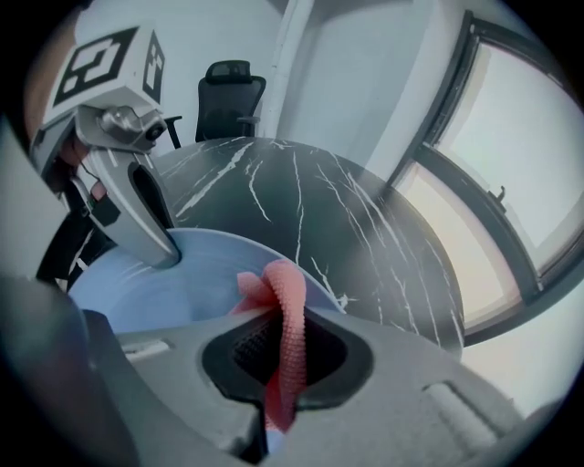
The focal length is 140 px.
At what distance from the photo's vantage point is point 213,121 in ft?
2.51

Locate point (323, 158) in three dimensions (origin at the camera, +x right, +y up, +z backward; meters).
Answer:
(0.104, 0.252, -0.421)

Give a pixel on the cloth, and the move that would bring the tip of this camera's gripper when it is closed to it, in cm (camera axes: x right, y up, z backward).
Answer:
[292, 315], offset (0.7, 0.2, 2.9)

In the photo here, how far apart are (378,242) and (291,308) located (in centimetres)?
19.0

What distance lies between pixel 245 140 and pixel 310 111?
0.60 metres

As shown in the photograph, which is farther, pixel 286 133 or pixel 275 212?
pixel 286 133

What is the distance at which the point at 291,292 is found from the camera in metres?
0.09

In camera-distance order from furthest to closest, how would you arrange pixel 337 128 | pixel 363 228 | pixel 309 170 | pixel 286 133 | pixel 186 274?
pixel 286 133 > pixel 337 128 > pixel 309 170 > pixel 363 228 > pixel 186 274

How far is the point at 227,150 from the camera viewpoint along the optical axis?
0.31m

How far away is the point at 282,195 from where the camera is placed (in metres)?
0.22

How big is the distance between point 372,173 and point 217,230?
0.56 m

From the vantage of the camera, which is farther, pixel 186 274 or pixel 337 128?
pixel 337 128

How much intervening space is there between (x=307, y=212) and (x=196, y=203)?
16.5 centimetres

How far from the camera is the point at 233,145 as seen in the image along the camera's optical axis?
346 mm

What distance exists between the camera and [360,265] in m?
0.17

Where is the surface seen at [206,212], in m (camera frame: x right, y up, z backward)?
(-0.114, 0.029, -0.165)

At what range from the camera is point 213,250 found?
106 mm

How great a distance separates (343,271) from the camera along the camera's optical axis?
0.506ft

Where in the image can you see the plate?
[156, 291]
